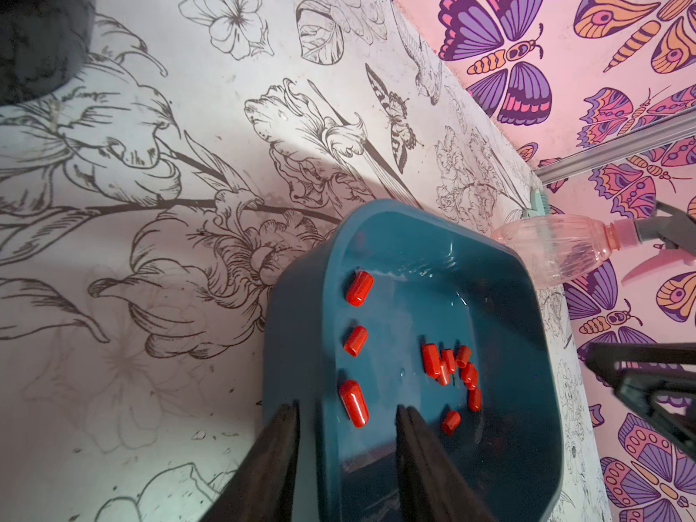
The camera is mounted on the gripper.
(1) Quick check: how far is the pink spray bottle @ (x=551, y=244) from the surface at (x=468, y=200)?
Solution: about 10.3 centimetres
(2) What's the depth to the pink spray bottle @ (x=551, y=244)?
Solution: about 32.9 centimetres
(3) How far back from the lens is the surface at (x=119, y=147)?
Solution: about 12.4 centimetres
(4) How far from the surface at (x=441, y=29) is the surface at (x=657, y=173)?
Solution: about 56.1 centimetres
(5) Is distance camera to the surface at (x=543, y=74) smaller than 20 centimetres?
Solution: no
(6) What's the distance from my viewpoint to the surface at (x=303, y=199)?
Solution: about 18.6 centimetres
